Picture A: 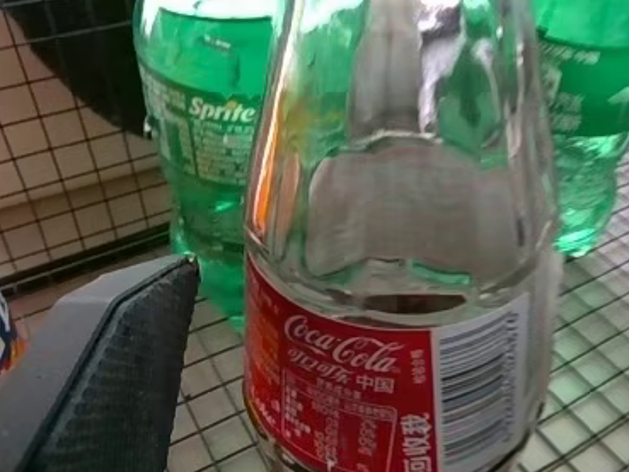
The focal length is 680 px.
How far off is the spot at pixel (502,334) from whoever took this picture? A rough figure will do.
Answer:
About 10 centimetres from the camera.
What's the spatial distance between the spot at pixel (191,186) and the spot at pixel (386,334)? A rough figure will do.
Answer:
Estimated: 11 centimetres.
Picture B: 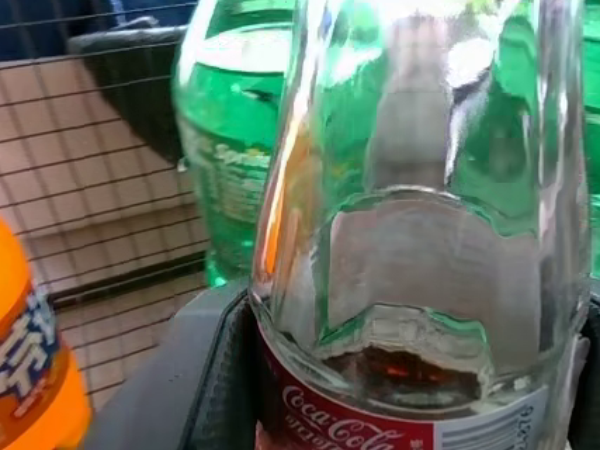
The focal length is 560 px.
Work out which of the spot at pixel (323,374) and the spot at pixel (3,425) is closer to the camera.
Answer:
The spot at pixel (323,374), it seems.
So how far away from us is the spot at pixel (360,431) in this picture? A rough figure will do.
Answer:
The spot at pixel (360,431) sits about 7 centimetres away.
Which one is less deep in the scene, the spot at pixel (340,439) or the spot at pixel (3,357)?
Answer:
It looks like the spot at pixel (340,439) is nearer.
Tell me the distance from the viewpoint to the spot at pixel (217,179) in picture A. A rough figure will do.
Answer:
I'd say 19 centimetres.
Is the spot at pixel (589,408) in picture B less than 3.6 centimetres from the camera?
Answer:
No
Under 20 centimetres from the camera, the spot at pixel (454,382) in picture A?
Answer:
Yes
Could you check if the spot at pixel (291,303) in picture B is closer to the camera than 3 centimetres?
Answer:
No
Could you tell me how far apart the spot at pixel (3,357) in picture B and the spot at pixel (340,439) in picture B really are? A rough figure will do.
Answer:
13 centimetres
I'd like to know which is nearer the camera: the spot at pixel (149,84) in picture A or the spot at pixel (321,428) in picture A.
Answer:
The spot at pixel (321,428) in picture A is closer to the camera.
